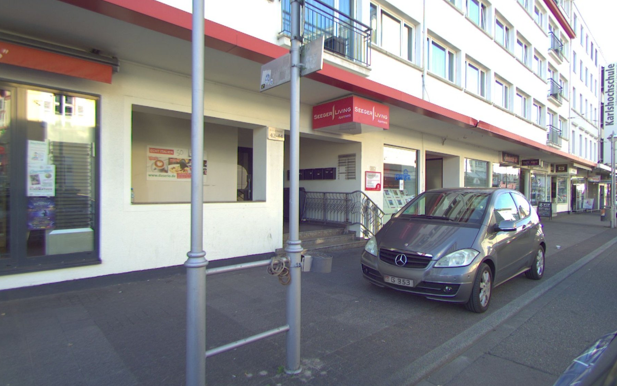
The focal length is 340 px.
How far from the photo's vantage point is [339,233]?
8969 millimetres

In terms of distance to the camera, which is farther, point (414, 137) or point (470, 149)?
point (470, 149)

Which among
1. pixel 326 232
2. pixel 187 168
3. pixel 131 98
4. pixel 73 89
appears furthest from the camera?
pixel 326 232

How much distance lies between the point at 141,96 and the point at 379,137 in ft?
20.3

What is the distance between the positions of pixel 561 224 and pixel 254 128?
15.8 m

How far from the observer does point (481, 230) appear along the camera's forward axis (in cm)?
448

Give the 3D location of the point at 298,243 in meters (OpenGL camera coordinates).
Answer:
(-0.24, -1.11, -7.83)

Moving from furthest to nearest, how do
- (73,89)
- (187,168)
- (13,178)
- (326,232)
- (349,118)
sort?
1. (326,232)
2. (187,168)
3. (349,118)
4. (73,89)
5. (13,178)

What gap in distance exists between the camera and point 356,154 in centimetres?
912

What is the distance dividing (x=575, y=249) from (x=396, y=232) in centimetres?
705

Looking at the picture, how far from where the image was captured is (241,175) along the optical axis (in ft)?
29.5

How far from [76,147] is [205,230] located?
230 centimetres

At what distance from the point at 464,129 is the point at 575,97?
72.9 feet

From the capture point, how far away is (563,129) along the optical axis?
885 inches

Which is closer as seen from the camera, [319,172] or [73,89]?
[73,89]

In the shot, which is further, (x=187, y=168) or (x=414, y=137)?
(x=414, y=137)

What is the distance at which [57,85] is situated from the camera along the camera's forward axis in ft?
15.4

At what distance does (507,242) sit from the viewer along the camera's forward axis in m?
4.79

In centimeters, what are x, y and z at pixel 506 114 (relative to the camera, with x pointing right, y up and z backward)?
(940, 360, -1609)

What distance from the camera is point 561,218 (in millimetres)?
19383

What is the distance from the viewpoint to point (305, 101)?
276cm

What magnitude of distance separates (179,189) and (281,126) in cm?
278

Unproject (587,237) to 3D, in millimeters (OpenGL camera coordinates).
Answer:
(9446, -1457, -11477)
